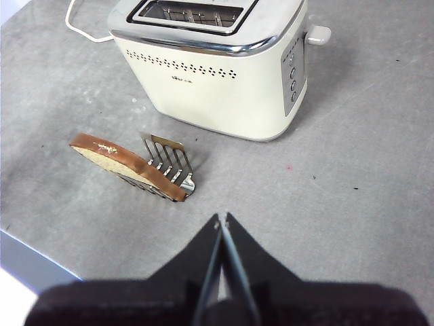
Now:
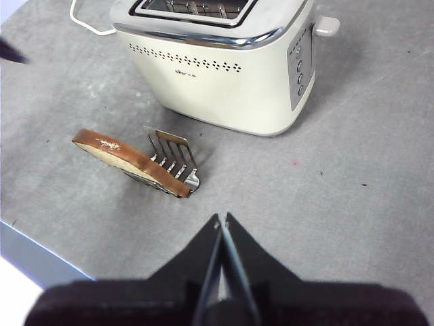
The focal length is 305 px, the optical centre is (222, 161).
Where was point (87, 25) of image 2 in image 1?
[83, 32]
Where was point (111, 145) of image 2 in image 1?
[109, 149]
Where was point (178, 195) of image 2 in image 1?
[174, 200]
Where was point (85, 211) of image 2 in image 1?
[80, 216]
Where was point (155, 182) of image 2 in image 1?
[152, 186]
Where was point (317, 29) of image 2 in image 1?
[309, 38]
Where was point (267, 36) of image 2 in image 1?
[262, 43]
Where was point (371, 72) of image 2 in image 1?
[362, 79]
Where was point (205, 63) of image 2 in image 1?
[201, 69]
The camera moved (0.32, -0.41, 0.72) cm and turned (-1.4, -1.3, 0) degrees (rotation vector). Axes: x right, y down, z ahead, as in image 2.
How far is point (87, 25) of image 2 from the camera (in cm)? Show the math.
In image 1: (83, 32)
Lens distortion: small
Corrected for the turn = (83, 32) rotated by (1.4, 1.3, 0) degrees = (90, 24)
Parallax in x = 90 - 87 = 3 px, too small to triangulate
Depth: about 76.7 cm
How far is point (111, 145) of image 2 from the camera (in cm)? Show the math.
In image 1: (109, 149)
Lens distortion: small
Corrected for the turn = (109, 149) rotated by (1.4, 1.3, 0) degrees = (117, 142)
Parallax in x = 117 - 111 = 6 px, too small to triangulate
Depth: about 33.1 cm
